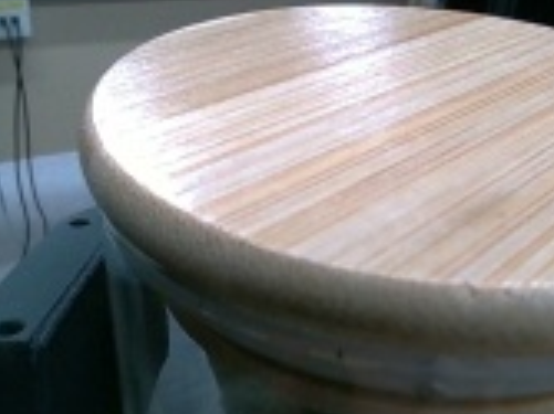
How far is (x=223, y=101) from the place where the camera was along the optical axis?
0.233ft

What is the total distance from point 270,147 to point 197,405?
0.024 m

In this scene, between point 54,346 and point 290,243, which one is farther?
point 54,346

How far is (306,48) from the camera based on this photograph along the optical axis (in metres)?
0.086

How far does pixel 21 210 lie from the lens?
73.95 inches

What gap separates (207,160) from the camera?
0.060 meters

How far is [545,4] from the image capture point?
1.382 meters

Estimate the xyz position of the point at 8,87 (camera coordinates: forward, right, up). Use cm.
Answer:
(142.4, -51.8, 23.2)

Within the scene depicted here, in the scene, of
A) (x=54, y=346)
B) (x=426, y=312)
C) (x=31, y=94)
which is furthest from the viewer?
(x=31, y=94)

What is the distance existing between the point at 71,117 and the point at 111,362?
1.507 m

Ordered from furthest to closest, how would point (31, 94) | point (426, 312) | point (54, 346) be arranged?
point (31, 94), point (54, 346), point (426, 312)

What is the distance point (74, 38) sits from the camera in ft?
4.707

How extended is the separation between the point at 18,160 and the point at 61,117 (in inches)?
4.93

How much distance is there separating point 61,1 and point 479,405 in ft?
4.785

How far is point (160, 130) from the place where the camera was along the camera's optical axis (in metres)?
0.064

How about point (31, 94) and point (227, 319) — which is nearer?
point (227, 319)

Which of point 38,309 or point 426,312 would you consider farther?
point 38,309

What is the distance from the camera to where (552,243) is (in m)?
0.052

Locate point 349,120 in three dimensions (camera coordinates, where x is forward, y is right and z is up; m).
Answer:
(0.068, 0.007, 0.008)

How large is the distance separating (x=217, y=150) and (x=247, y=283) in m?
0.016

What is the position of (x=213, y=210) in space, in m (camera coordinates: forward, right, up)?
(0.053, -0.005, 0.000)

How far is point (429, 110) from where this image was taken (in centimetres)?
7.2
